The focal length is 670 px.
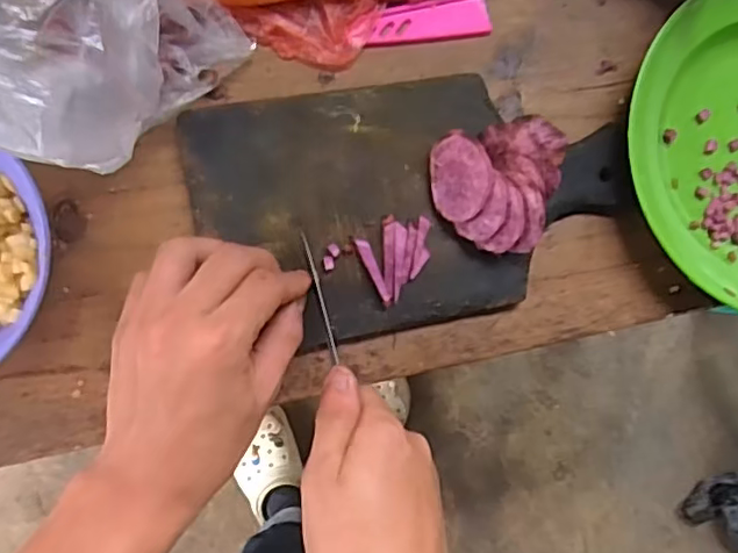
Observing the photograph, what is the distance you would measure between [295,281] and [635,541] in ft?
4.285

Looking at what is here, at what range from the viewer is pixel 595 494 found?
1.342m

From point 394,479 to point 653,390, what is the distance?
1.232m

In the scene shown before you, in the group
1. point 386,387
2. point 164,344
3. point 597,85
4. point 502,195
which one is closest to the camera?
point 164,344

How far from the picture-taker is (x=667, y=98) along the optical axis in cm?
41.5

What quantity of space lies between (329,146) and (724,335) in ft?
4.455

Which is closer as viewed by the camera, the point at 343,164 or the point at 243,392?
the point at 243,392

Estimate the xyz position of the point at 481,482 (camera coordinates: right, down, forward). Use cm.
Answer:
(21.6, 39.5, 127.0)

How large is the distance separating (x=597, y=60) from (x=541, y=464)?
3.406ft

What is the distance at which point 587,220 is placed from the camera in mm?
417

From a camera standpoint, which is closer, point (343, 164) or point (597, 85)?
point (343, 164)

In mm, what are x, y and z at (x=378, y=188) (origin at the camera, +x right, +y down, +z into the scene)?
(6, -51, 390)

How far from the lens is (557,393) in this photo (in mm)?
1335

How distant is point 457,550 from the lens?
1.268 metres

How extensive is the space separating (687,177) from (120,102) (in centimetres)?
34.9

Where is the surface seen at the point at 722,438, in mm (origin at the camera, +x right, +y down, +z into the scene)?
(764, 351, 1414)

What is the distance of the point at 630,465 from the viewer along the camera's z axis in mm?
1352

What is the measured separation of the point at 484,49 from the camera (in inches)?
16.36

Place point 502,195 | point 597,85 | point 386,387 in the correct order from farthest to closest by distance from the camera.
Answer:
point 386,387, point 597,85, point 502,195

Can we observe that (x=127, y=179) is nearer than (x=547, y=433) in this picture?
Yes

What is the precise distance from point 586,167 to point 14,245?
0.326 m

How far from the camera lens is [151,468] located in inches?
11.86

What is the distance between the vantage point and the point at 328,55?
1.299ft
